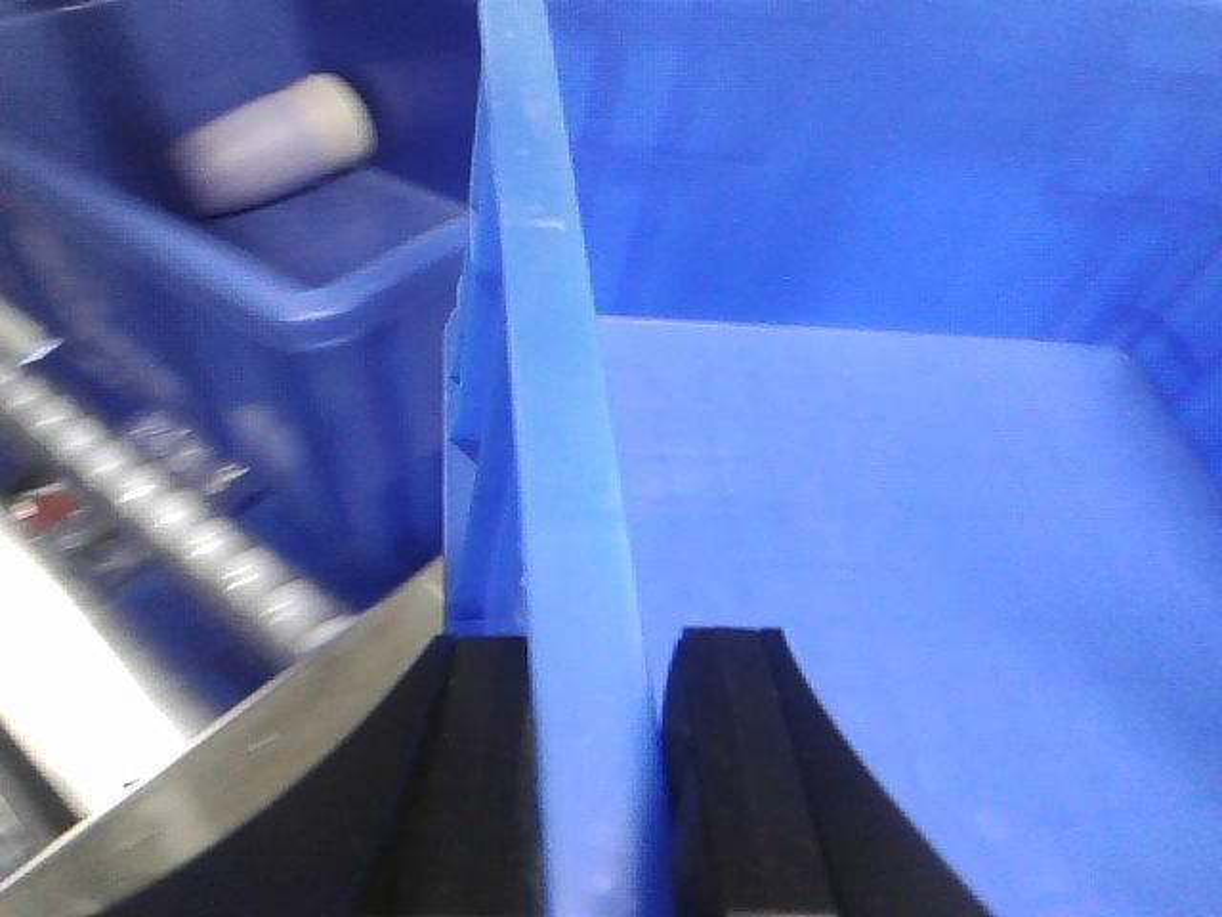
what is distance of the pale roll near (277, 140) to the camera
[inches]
~27.6 in.

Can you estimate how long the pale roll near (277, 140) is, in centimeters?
~14.7 cm.

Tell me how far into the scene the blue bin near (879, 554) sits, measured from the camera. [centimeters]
~32.2 cm.

